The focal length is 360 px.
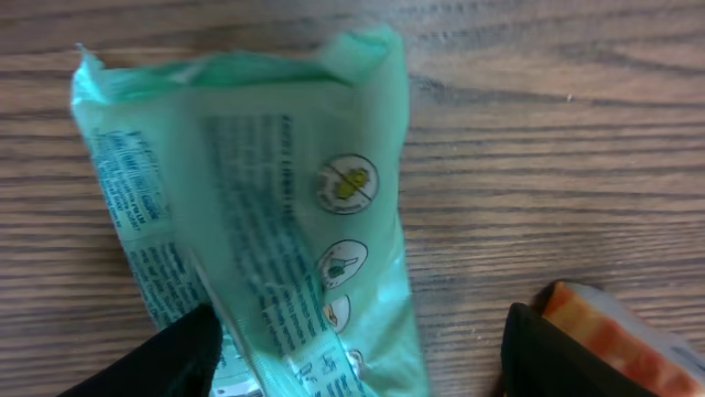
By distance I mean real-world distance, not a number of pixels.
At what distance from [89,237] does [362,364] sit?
90 mm

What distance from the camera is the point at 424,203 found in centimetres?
11.3

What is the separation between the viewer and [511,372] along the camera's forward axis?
0.085 meters

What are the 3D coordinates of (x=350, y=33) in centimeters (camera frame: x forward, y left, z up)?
(9.8, 0.1, 4.5)

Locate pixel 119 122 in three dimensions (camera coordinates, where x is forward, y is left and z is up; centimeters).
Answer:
(8.4, 5.6, 1.8)

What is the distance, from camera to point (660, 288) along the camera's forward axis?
13.3cm

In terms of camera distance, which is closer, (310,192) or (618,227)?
(310,192)

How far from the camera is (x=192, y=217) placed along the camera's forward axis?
0.280 feet

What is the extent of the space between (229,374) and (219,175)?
0.053 meters

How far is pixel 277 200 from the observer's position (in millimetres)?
88

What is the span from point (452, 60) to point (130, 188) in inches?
3.62

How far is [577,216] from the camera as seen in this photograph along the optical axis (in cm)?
12.1

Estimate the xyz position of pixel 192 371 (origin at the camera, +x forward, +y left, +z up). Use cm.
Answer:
(7.3, 3.3, -3.5)

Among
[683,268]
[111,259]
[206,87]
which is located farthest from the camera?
[683,268]

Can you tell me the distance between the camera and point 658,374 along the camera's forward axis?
87 millimetres

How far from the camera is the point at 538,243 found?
0.122 metres

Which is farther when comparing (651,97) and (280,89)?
(651,97)

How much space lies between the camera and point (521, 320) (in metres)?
0.081

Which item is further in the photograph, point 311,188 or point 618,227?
point 618,227

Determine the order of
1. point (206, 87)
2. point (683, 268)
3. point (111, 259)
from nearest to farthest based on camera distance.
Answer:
1. point (206, 87)
2. point (111, 259)
3. point (683, 268)

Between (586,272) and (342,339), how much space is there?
3.59 inches

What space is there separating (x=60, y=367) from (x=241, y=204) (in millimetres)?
90
